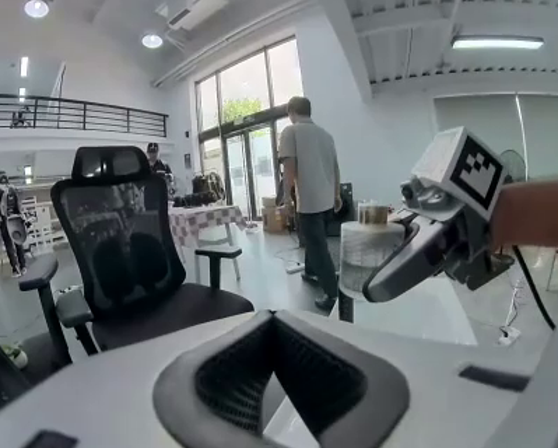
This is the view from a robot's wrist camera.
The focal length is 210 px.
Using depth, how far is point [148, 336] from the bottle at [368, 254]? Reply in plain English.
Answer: The real-world distance between point [148, 336] and the bottle at [368, 254] is approximately 0.73 m.
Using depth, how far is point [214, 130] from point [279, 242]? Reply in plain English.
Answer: The real-world distance between point [214, 130] and point [279, 242] is approximately 3.99 m.
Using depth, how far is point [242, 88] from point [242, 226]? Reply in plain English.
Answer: The real-world distance between point [242, 88] and point [242, 226] is approximately 4.63 m.
